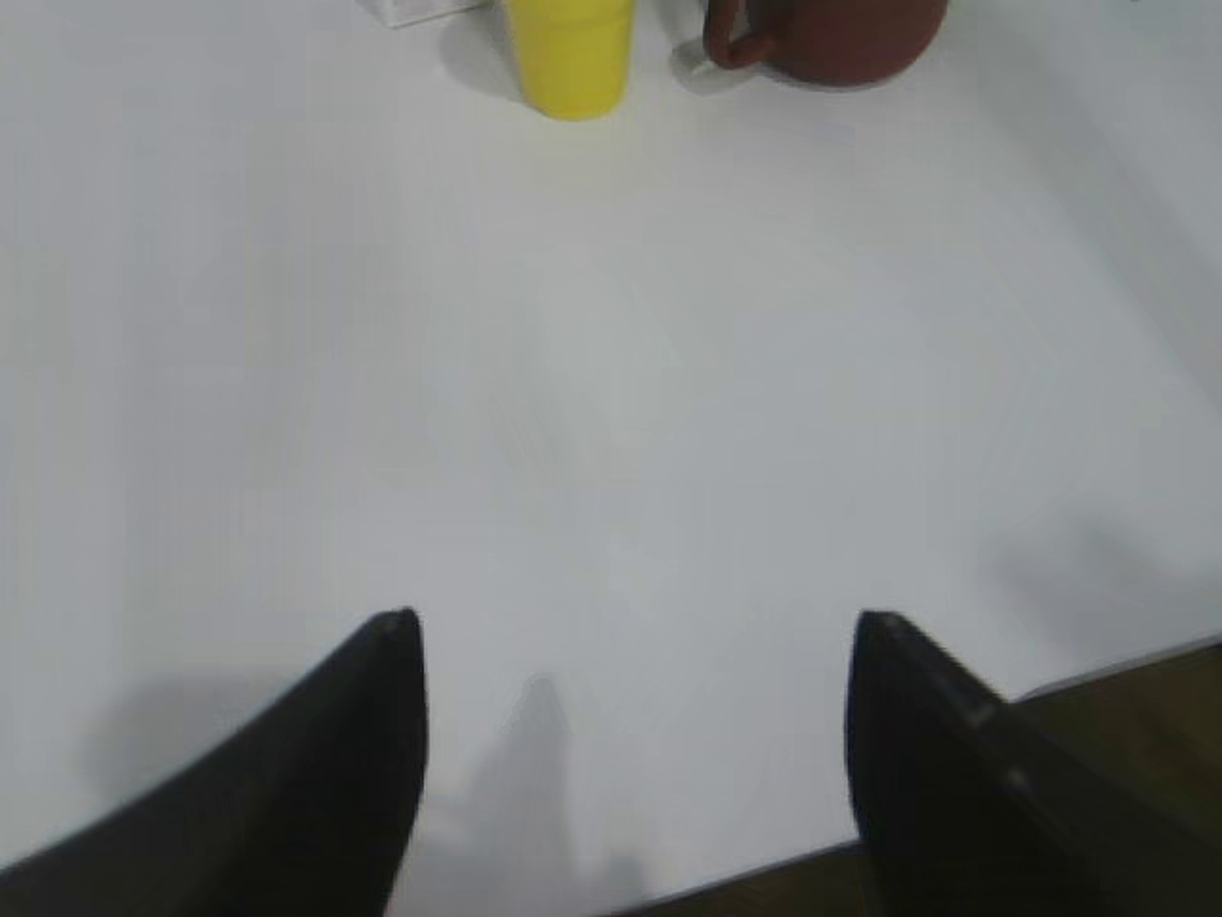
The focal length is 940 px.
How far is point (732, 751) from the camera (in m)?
0.267
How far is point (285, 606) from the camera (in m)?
0.291
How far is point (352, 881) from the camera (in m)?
0.092
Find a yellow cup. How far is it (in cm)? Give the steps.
Location: (569, 42)
Edge pixels: (518, 60), (627, 60)
Size in pixels = 627 − 518 = 109 px
Actual size ≈ 4.6 cm
Distance = focal length × actual size ÷ size in pixels = 940 × 4.6 ÷ 109 = 39.7 cm
